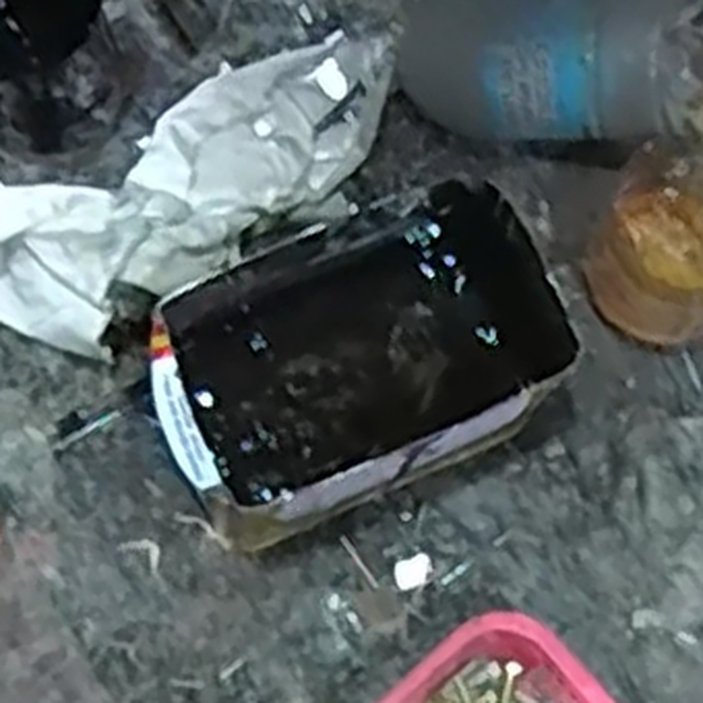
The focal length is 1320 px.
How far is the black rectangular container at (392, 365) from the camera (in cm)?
61.1
